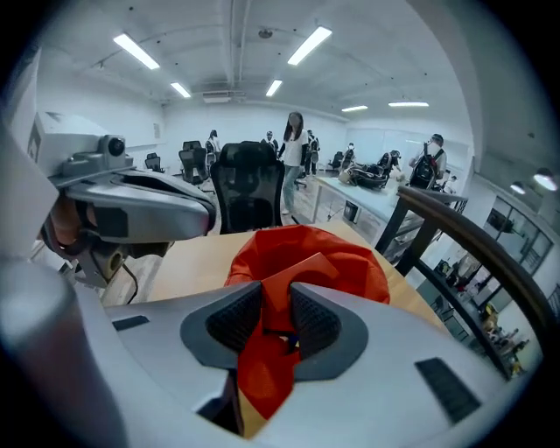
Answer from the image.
sensor-to-point (225, 153) distance: 765 mm
point (171, 292) depth: 284 mm
point (232, 124) depth value: 3915 mm
point (395, 271) distance to camera: 368 mm
farther object (point (185, 200) | point (262, 105)): Point (262, 105)
depth reading for point (220, 178): 828 mm
